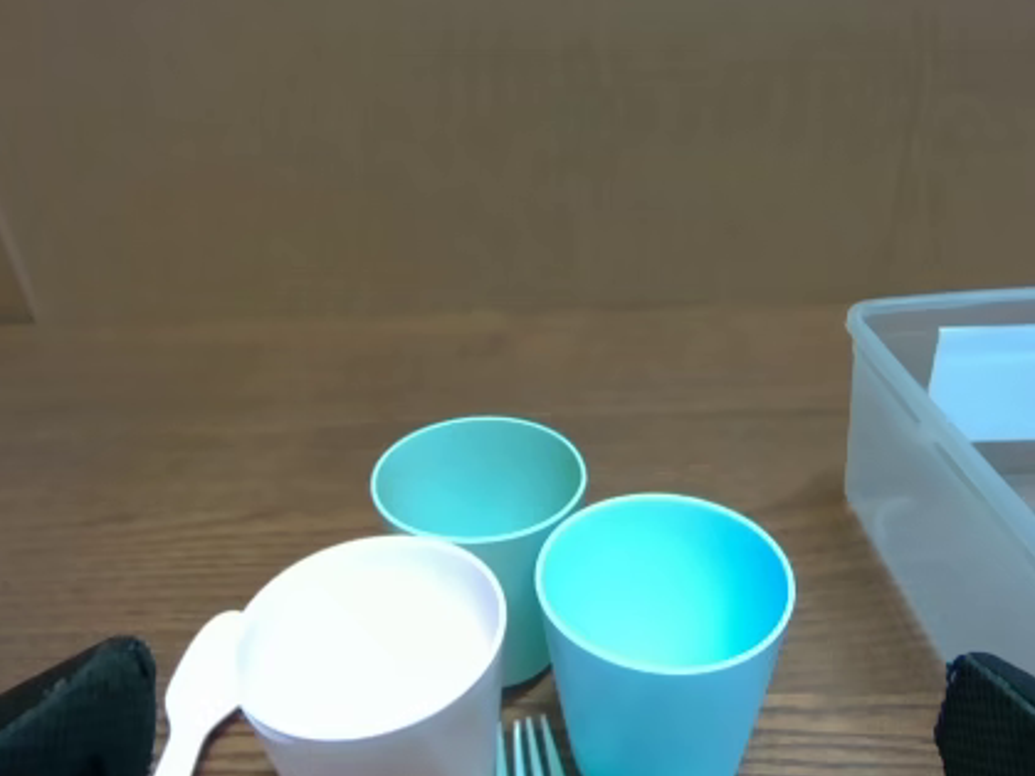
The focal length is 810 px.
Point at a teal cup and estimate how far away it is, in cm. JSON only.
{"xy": [663, 577], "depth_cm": 28.0}
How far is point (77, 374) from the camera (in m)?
0.557
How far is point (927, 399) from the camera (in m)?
0.287
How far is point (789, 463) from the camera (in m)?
0.432
